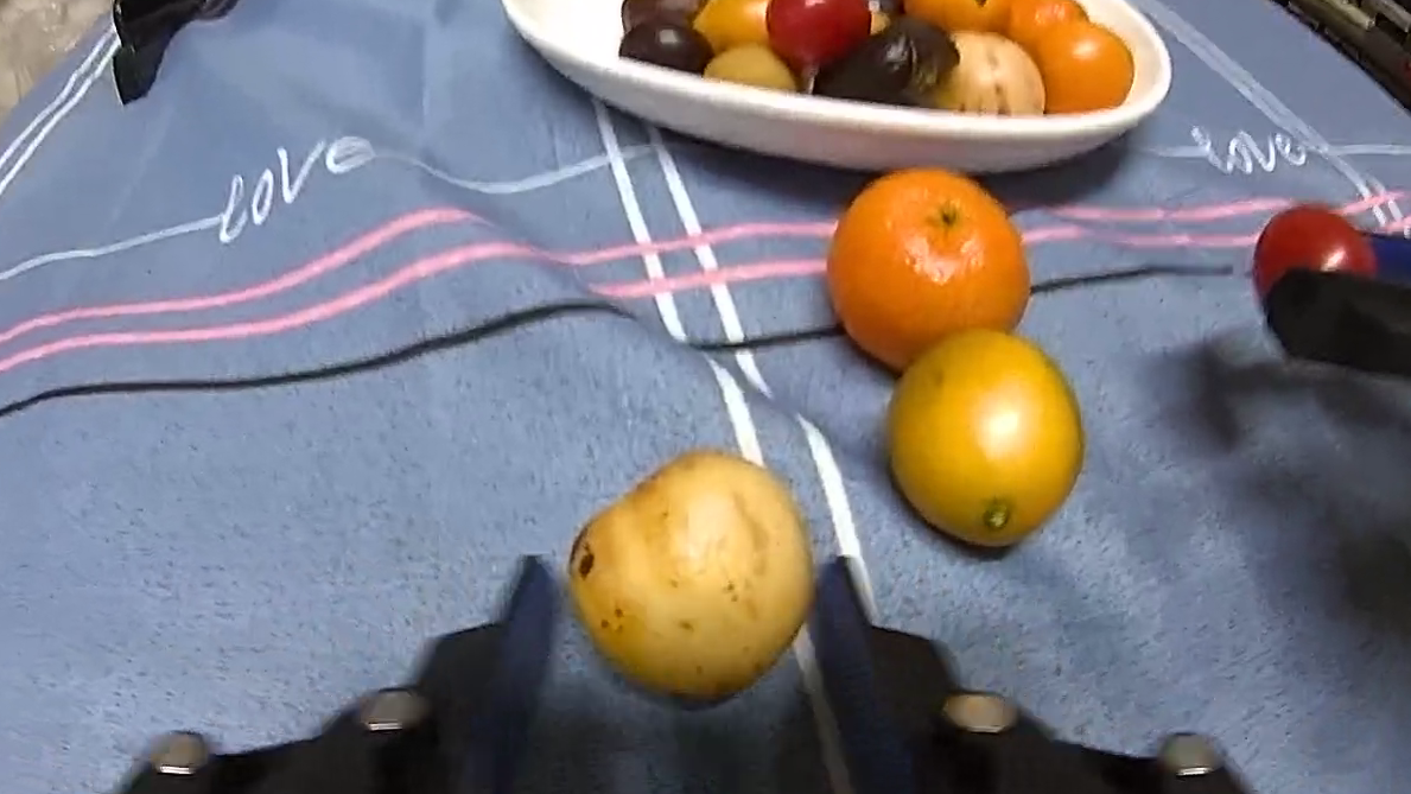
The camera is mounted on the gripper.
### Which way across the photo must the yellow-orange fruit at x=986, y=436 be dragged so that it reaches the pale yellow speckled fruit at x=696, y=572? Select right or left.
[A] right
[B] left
B

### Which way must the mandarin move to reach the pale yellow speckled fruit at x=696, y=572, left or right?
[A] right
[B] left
B

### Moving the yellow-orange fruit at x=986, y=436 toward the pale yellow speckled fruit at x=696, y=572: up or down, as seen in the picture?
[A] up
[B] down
B

